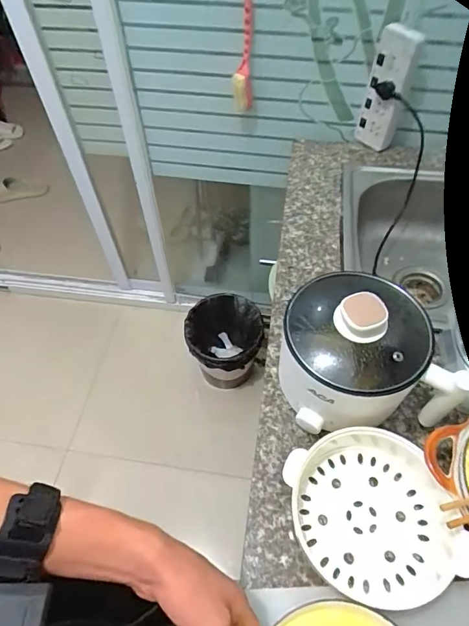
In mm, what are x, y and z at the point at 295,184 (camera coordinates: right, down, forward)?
(124, -263, 841)

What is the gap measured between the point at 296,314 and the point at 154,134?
2.372 feet

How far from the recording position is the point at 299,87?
0.889 metres

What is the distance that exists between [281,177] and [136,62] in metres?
0.427

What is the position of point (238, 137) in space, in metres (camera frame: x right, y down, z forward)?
(0.009, -0.423, 0.993)

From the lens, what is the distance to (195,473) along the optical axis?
1283 mm

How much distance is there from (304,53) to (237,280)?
82.5 cm

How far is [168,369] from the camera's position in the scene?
5.062 ft

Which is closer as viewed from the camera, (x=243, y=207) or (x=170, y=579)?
(x=170, y=579)

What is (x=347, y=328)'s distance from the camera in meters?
0.454

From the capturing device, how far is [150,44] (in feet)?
2.844

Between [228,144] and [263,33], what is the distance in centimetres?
25.5

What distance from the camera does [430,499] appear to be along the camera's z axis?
0.479 m

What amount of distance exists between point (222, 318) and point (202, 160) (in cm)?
53.8

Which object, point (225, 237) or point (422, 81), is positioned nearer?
point (422, 81)

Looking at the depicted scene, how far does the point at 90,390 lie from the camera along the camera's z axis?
1.587 metres

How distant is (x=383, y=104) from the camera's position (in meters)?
0.839

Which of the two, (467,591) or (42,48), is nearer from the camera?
(467,591)

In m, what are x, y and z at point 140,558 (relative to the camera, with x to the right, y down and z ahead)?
(-0.071, 0.187, 0.313)

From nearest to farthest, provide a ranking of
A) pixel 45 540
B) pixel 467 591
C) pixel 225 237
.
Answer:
pixel 45 540
pixel 467 591
pixel 225 237

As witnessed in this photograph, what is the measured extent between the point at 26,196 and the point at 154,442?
57.11 inches

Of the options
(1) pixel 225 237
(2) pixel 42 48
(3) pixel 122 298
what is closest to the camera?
(2) pixel 42 48

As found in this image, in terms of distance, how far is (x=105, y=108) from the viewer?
40.52 inches
